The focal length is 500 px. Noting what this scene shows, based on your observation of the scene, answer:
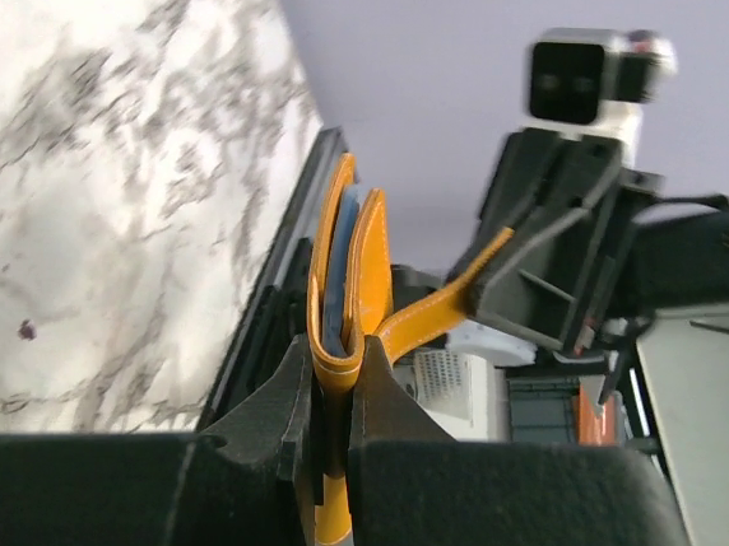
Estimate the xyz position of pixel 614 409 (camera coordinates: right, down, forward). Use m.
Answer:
(1.194, 0.651, 2.352)

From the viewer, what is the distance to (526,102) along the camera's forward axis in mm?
269

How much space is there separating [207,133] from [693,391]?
3082 mm

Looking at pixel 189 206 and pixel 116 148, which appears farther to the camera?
pixel 189 206

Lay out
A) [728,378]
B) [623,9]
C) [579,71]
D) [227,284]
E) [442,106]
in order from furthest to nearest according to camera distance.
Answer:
[728,378], [442,106], [623,9], [227,284], [579,71]

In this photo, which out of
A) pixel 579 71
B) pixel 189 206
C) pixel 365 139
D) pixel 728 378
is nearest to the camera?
pixel 579 71

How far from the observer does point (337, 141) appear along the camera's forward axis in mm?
678

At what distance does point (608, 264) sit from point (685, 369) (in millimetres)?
3102

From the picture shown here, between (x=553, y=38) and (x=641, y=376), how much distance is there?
3072mm

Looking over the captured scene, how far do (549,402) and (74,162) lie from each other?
2577 mm

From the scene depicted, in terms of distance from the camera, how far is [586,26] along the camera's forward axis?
549 millimetres

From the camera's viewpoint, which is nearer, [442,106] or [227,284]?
[227,284]

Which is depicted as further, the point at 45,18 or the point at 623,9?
the point at 623,9

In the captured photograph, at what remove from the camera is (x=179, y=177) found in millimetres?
352

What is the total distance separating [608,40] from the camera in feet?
0.79

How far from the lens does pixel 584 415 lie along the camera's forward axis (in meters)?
2.36

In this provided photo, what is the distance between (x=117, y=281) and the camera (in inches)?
11.32

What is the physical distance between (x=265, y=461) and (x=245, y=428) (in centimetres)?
1.9

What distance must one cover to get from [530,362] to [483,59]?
0.36 meters

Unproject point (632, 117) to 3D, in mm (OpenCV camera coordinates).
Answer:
(137, -79, 255)

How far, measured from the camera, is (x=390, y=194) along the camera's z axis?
2.470 feet

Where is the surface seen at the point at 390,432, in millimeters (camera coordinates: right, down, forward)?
(4, 25, 78)

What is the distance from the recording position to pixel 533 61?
0.847 ft
